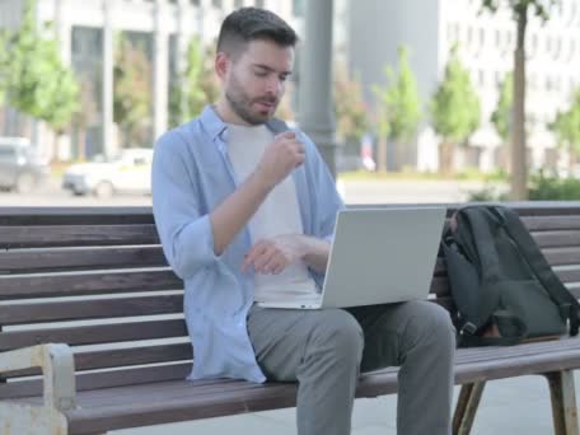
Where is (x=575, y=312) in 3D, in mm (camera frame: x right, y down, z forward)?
(1050, 348, 4665)

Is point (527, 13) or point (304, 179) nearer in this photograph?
point (304, 179)

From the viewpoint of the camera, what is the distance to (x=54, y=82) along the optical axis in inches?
1984

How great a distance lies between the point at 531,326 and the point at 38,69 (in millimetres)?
46581

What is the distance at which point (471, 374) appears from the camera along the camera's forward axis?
3864mm

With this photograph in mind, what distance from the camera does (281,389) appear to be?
3.38 metres

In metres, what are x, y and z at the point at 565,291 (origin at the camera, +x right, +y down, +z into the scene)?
(1.00, 0.27, 4.63)

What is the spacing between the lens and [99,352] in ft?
11.8

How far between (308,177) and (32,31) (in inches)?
1870

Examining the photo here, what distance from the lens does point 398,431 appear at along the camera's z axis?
3.41m

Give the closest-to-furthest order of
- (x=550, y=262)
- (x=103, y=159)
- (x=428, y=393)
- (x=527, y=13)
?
1. (x=428, y=393)
2. (x=550, y=262)
3. (x=527, y=13)
4. (x=103, y=159)

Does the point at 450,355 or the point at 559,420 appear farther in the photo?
the point at 559,420

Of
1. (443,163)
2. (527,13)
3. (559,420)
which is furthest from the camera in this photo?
(443,163)

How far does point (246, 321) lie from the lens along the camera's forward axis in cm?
347

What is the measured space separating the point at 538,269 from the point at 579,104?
237ft

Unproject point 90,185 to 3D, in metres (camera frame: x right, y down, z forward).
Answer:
(-5.68, -0.93, 36.06)

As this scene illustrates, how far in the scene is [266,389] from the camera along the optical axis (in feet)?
11.1

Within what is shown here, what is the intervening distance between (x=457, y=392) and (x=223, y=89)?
3164 mm

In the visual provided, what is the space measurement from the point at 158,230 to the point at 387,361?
76 centimetres

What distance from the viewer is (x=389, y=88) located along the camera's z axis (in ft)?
235

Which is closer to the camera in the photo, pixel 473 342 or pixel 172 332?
pixel 172 332

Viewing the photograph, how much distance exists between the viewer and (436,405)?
338cm

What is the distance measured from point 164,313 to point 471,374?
0.95 meters
